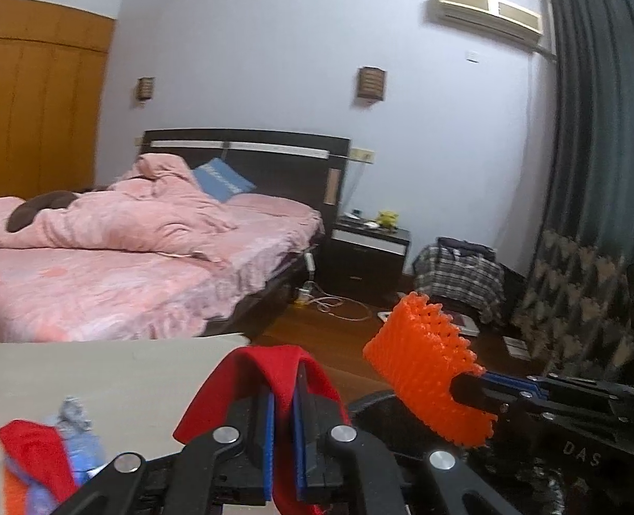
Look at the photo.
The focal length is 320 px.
The depth gap between the spot at pixel (247, 222) and the farther spot at pixel (335, 115) is 0.50 m.
The range from the camera to the spot at pixel (355, 158) is 2.23 m.
Of the two, the spot at pixel (407, 54) and the spot at pixel (252, 336), the farther is the spot at pixel (407, 54).
